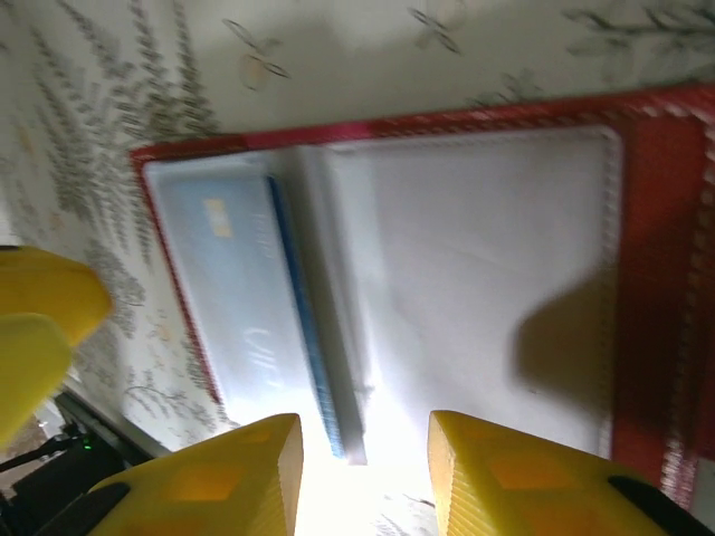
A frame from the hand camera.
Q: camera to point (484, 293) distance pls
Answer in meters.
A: 0.085
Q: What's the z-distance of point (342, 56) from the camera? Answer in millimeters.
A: 90
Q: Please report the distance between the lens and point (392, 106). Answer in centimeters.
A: 8.7
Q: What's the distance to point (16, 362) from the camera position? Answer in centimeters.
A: 8.9
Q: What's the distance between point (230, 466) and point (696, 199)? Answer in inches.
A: 3.2
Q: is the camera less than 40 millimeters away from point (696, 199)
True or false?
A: false
